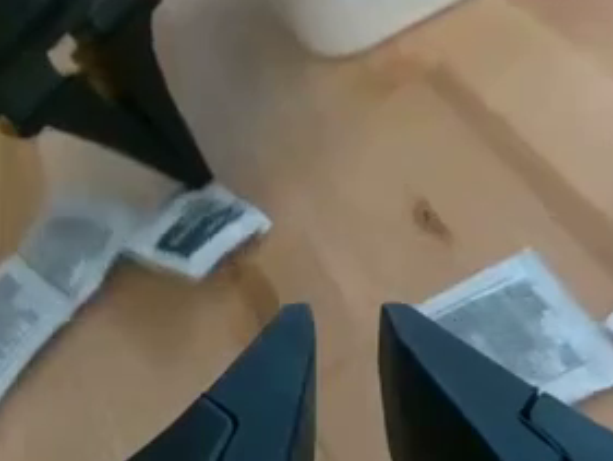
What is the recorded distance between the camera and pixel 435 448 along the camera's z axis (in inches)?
3.21

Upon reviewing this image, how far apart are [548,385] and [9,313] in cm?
19.7

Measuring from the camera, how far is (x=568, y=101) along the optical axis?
0.892 ft

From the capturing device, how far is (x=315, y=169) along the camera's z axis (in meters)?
0.28

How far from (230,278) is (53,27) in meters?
0.10

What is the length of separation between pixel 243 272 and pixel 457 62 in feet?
0.42

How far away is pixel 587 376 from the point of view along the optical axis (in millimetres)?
205

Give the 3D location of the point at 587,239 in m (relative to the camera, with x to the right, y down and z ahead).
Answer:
(0.092, 0.003, 0.233)

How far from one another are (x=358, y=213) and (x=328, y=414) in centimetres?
7.8

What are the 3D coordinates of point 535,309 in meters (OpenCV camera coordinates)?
(0.071, 0.024, 0.222)

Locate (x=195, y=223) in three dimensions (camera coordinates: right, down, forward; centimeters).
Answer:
(-4.3, -0.3, 27.8)

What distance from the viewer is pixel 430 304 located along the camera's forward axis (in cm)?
23.3

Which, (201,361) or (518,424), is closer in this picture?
(518,424)

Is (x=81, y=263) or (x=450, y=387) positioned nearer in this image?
(x=450, y=387)

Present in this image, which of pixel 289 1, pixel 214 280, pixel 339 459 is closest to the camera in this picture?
pixel 339 459

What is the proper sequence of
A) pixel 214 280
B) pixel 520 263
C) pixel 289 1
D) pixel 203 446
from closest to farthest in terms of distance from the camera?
pixel 203 446
pixel 520 263
pixel 214 280
pixel 289 1

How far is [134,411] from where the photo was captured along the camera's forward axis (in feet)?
0.78

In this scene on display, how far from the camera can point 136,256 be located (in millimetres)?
278

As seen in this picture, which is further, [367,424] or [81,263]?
[81,263]

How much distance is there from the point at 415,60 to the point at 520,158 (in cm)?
7.3

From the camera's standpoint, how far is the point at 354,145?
0.29m

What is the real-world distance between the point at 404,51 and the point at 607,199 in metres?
0.12

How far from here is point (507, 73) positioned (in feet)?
0.95
